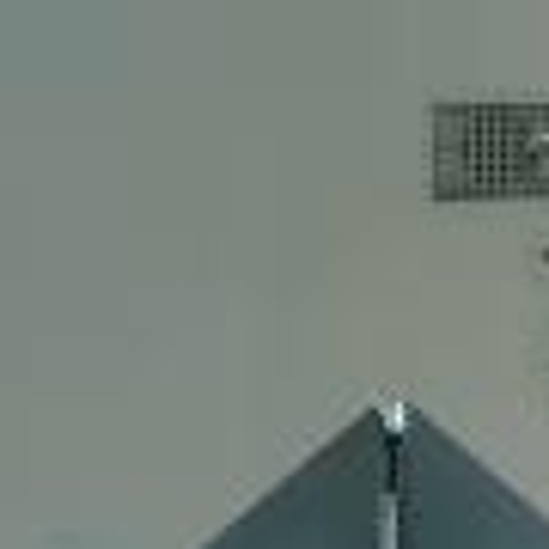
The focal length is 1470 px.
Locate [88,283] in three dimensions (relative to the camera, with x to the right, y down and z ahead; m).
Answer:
(-0.058, 0.003, 0.468)

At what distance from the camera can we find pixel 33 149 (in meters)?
0.457

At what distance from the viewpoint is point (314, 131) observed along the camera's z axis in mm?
484

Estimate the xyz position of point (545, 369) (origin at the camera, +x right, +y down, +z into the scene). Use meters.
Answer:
(0.098, 0.034, 0.528)

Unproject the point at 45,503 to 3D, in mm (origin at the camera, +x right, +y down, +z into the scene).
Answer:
(-72, 72, 471)

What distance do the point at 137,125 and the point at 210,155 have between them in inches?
1.01

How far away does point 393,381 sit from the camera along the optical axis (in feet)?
1.675

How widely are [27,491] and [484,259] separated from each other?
17.3cm

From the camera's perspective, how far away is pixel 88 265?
1.532 feet

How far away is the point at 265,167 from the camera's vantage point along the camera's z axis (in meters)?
0.480

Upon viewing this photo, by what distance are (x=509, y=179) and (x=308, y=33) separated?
9.3 cm

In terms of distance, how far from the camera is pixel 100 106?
462 mm

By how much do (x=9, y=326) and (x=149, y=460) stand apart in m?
0.063

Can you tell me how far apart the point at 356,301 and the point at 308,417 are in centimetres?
4.3

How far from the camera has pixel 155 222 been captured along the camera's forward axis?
472 mm

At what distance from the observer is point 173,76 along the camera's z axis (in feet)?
1.536

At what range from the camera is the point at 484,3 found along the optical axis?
0.497 metres
